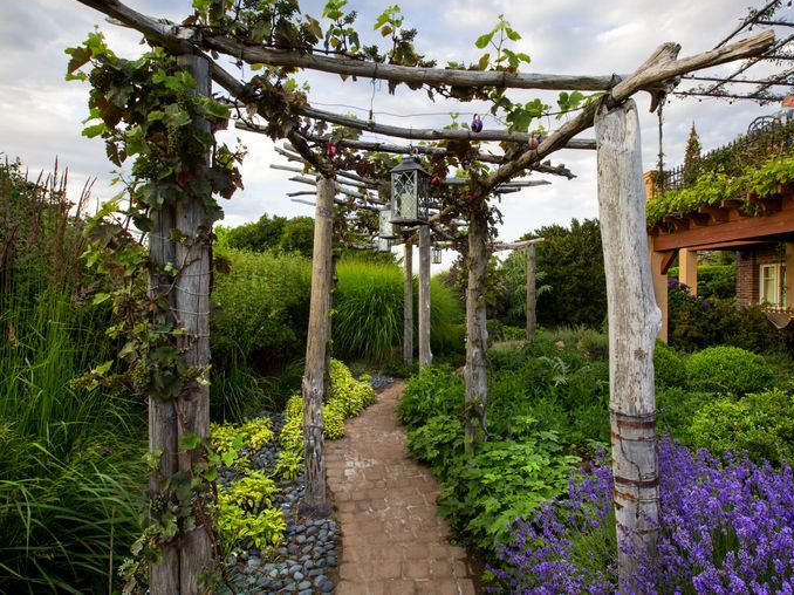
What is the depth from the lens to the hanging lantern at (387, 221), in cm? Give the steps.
Opposite edges: (387, 208), (387, 239)
Real size parallel to the image plane ≈ 39.2 cm
Size in pixels = 239 - 208 = 31 px
Focal length ≈ 480 px
Distance from the camera = focal length * real size / size in pixels = 480 * 39.2 / 31 = 607.0 cm
